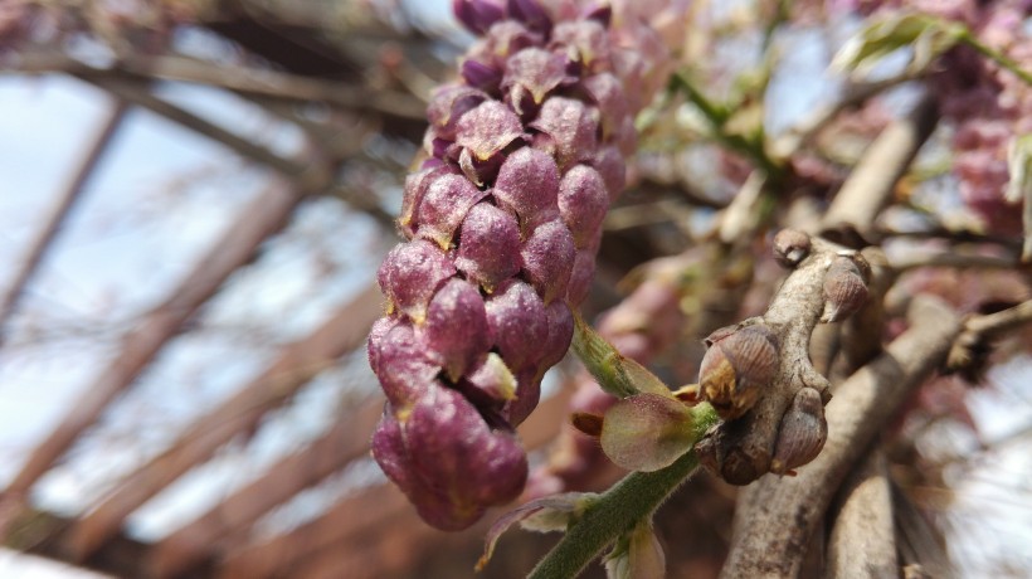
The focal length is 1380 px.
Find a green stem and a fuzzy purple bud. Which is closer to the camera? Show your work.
Green stem: pixel (720, 123), depth ≈ 20.3 cm
Fuzzy purple bud: pixel (463, 452), depth ≈ 11.1 cm
Compare the depths: 11.1 < 20.3
Closer: fuzzy purple bud
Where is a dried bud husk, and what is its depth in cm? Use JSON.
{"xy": [738, 368], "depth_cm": 11.2}
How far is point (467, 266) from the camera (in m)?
0.119
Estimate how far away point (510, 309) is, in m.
0.117
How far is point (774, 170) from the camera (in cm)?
21.0
